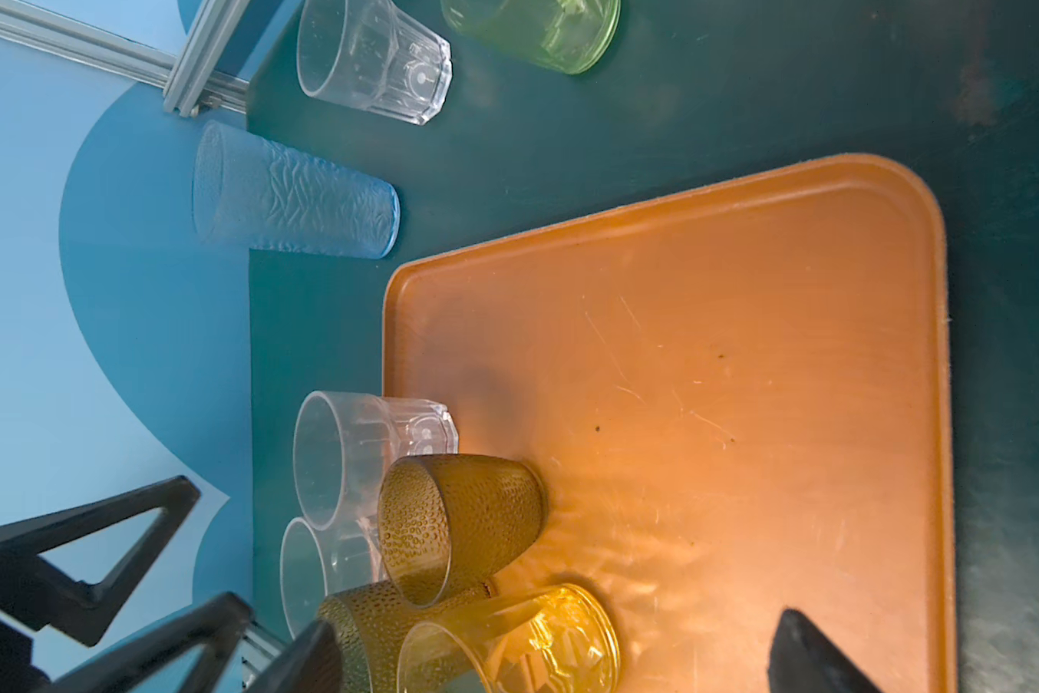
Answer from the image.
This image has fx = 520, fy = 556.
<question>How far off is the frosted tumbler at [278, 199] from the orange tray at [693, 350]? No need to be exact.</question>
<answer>31cm</answer>
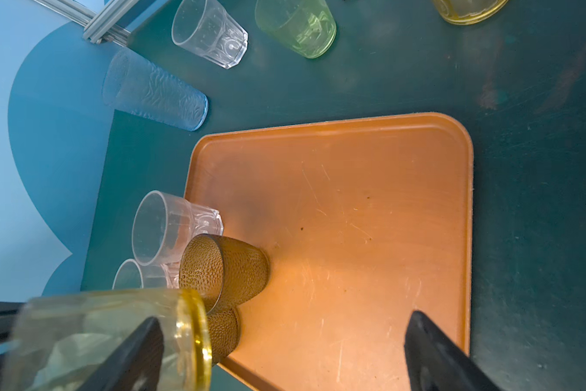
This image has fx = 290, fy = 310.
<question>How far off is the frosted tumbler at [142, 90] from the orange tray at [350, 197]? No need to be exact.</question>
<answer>31cm</answer>
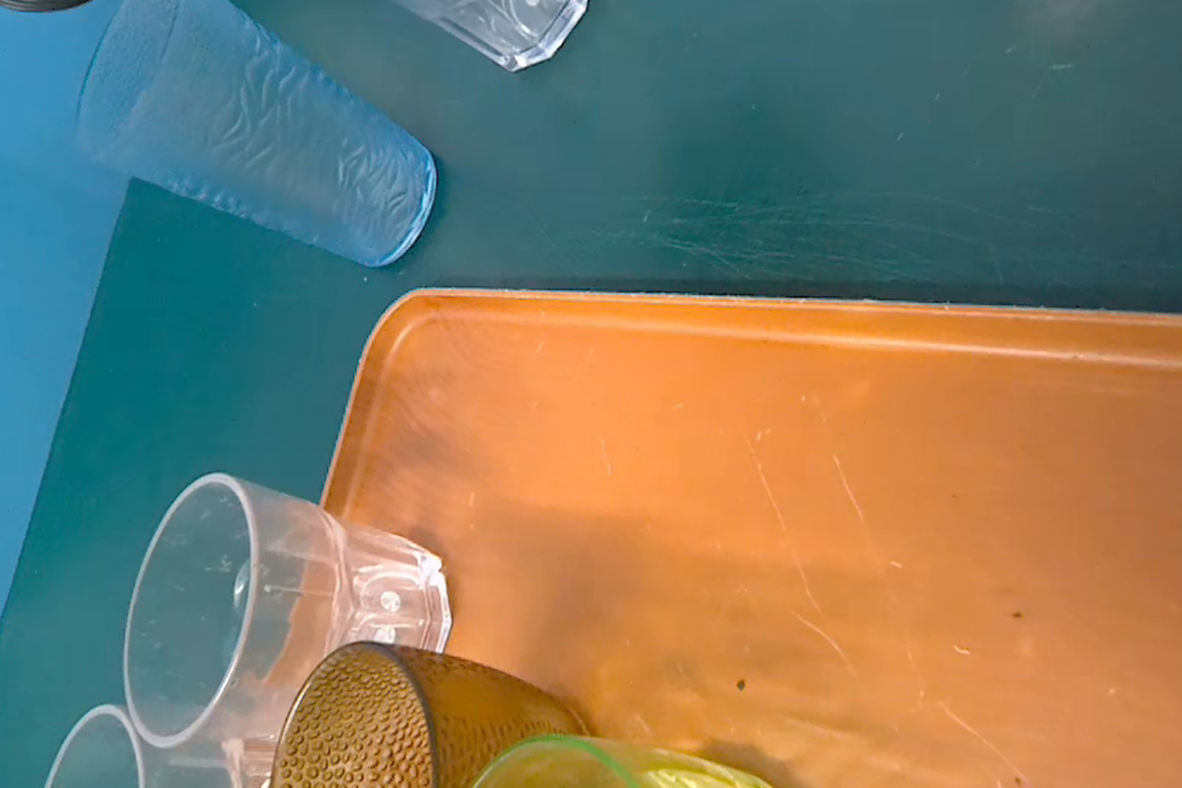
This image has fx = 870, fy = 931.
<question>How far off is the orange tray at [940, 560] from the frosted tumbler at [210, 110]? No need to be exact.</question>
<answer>30cm</answer>
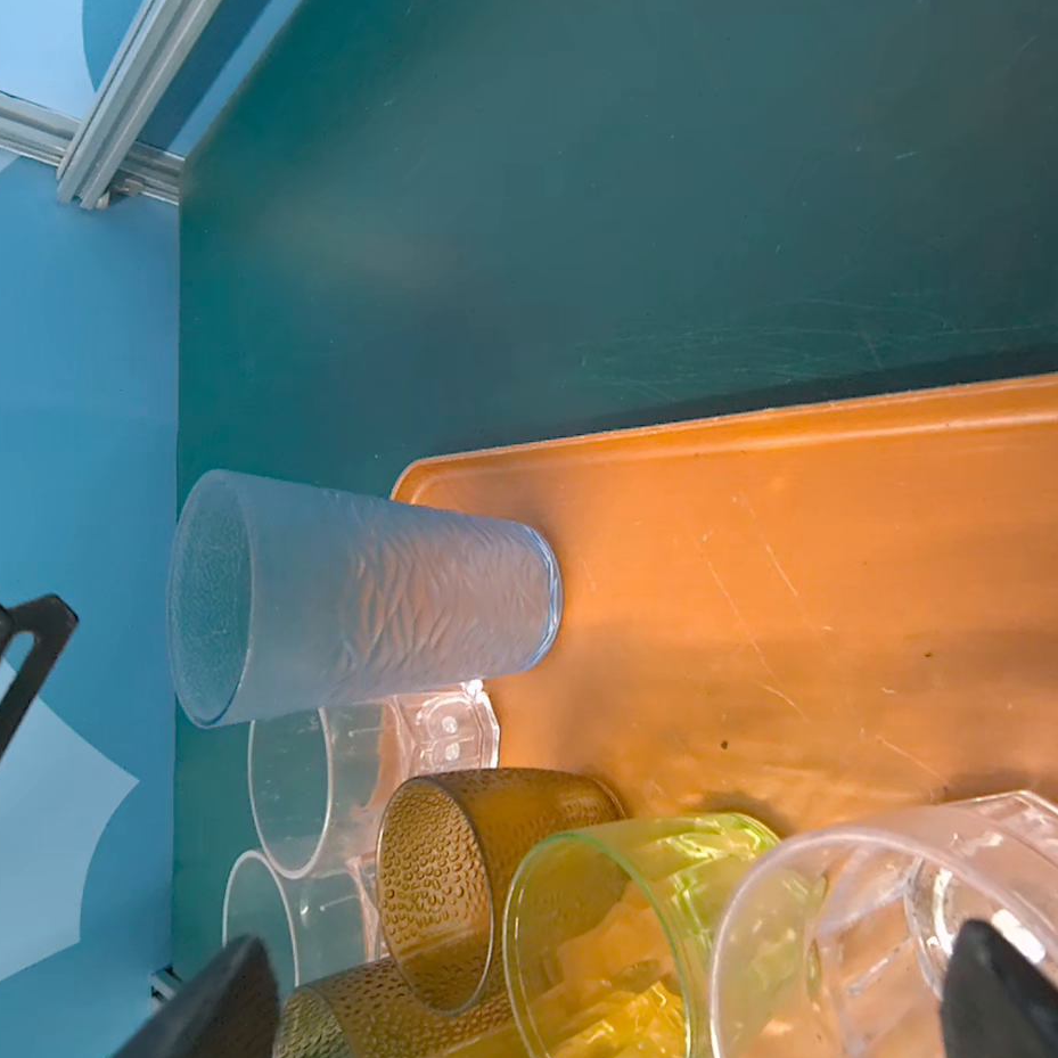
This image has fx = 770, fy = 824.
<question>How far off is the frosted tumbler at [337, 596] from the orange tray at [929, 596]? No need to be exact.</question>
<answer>19cm</answer>
